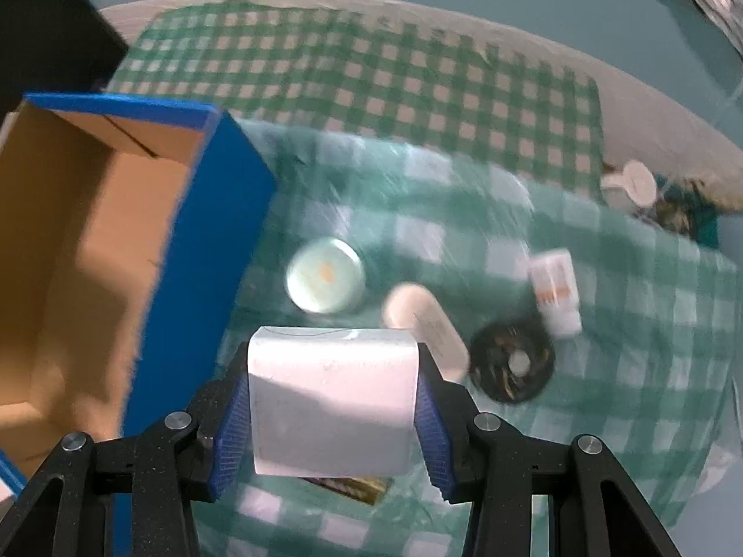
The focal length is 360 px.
> To get the blue cardboard box at (206, 257) out of the picture by the shortest sideways route, do I slide it right or left?
Left
> Cropping away the half of the image with the white pill bottle at (557, 292), which half would be kept, right or left?
Left
> Which half of the picture (right or left) would you mask so that the black fan disc stays visible?
Left
> Does dragging the blue cardboard box at (206, 257) leftward take it away from the middle of the image?
Yes
